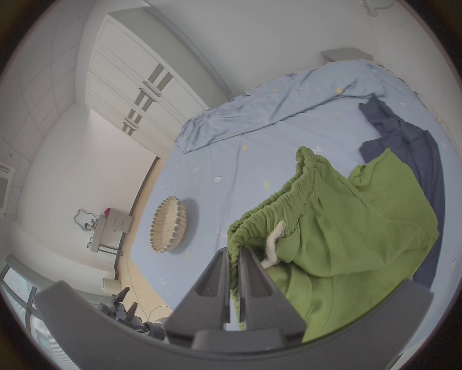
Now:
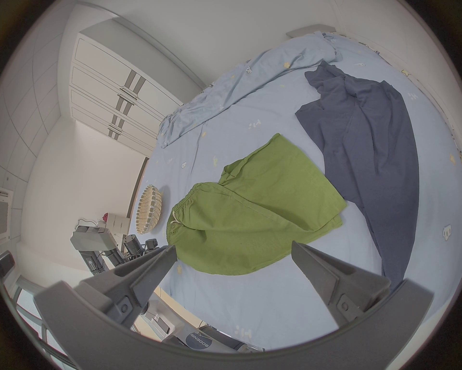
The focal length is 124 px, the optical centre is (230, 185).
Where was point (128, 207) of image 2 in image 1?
[132, 205]
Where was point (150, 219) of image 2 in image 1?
[173, 239]
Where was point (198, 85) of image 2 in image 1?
[223, 90]
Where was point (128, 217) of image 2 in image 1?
[130, 215]
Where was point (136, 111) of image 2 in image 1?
[156, 108]
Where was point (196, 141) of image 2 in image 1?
[234, 155]
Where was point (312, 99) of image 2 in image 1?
[371, 136]
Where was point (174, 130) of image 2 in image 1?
[201, 136]
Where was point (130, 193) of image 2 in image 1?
[136, 191]
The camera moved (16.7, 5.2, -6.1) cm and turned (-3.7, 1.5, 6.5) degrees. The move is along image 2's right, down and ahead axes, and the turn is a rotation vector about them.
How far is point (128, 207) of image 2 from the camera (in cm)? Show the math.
Same point in image 1: (132, 205)
Lens distortion: too large to triangulate
Depth ≈ 269.3 cm
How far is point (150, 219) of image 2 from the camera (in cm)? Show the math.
Same point in image 1: (173, 239)
Lens distortion: too large to triangulate
Depth ≈ 51.4 cm
